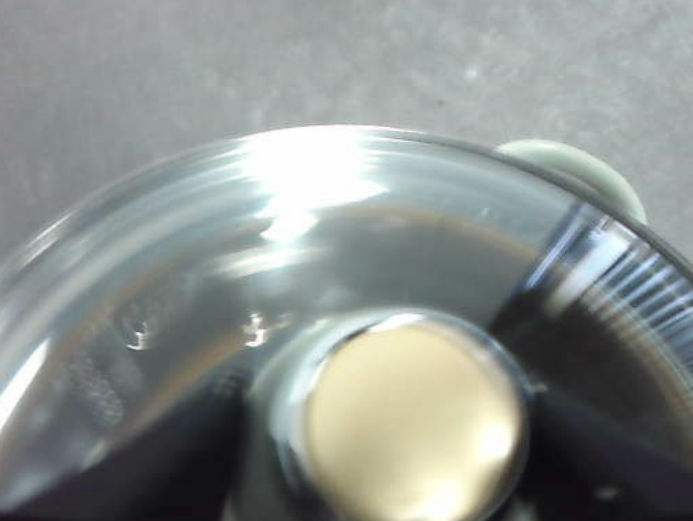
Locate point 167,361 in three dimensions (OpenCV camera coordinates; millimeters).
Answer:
(-53, 30, 190)

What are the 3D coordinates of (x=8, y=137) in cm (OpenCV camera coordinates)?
(-20.2, -7.4, 38.8)

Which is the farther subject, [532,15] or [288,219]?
[532,15]

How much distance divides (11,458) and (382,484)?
113mm

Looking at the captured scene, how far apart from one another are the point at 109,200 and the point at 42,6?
33.4 centimetres

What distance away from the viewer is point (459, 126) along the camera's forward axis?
413 mm

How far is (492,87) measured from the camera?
1.424ft

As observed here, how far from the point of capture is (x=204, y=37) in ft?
1.453

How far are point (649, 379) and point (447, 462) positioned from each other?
107 millimetres

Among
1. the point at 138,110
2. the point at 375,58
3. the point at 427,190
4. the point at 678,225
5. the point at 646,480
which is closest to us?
the point at 646,480

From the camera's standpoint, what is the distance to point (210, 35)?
17.51 inches

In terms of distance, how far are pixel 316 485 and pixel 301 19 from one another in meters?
0.407

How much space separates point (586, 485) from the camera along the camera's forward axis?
4.03 inches

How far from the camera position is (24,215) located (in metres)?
0.360

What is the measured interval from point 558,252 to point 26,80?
0.363 meters

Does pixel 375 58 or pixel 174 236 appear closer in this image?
pixel 174 236

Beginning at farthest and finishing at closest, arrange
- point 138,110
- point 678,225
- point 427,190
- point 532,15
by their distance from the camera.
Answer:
point 532,15 > point 138,110 > point 678,225 > point 427,190

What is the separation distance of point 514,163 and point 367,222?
0.054m

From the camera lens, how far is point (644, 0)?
0.494 m

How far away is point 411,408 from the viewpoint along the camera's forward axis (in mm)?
118

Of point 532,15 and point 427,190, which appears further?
point 532,15

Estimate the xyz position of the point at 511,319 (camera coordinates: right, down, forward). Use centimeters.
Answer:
(5.3, 1.9, 20.0)

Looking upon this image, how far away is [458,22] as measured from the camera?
46.8 cm
